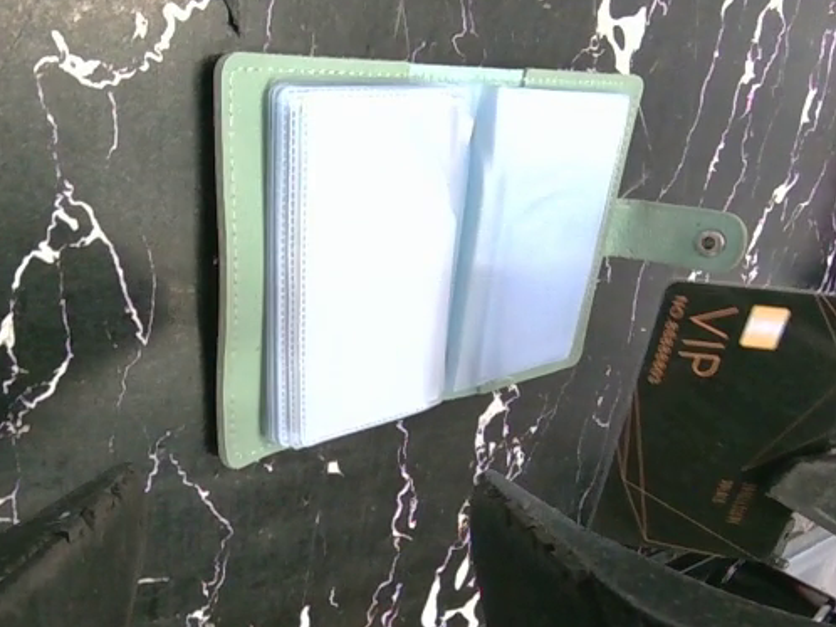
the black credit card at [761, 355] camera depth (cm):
18.3
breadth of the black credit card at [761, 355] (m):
0.049
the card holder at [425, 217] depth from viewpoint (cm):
20.1
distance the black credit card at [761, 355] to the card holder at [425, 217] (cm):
9.3
